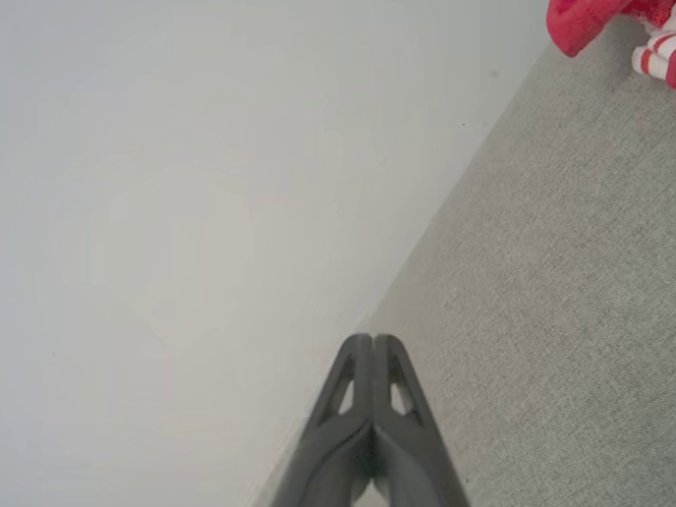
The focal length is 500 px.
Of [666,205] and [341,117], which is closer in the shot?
[666,205]

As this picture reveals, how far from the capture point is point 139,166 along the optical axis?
61.0 centimetres

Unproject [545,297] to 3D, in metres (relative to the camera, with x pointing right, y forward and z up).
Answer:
(0.100, 0.235, -0.021)

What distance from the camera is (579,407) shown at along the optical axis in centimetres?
18.8

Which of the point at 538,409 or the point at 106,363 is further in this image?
the point at 106,363

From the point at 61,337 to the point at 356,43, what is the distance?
0.512m

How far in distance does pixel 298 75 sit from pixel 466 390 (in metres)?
0.441

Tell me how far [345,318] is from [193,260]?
22.3 centimetres

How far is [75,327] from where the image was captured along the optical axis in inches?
25.54

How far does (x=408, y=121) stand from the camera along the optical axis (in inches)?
24.38

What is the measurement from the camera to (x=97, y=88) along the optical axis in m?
0.571

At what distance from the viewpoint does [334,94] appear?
0.600 metres

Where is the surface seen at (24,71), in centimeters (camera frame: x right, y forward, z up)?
(-32.4, 55.1, 18.8)

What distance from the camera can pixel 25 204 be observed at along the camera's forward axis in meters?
0.594

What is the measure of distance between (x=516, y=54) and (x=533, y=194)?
0.372m

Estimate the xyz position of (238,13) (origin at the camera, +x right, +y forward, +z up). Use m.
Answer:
(-0.104, 0.562, 0.253)

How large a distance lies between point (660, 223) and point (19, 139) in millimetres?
616

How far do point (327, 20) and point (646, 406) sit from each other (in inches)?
20.52

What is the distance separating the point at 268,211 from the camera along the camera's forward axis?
0.648m

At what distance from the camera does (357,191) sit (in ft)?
2.137

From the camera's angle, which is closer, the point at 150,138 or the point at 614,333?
the point at 614,333
